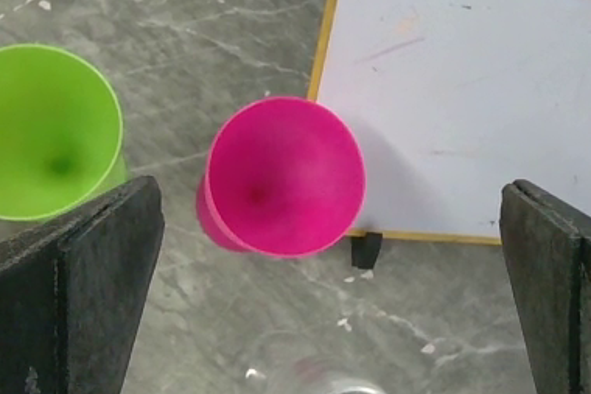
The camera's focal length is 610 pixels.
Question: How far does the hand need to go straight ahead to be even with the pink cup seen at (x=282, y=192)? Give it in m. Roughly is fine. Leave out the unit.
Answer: 0.14

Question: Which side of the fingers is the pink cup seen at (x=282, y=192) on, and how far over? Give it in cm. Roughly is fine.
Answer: left: 5

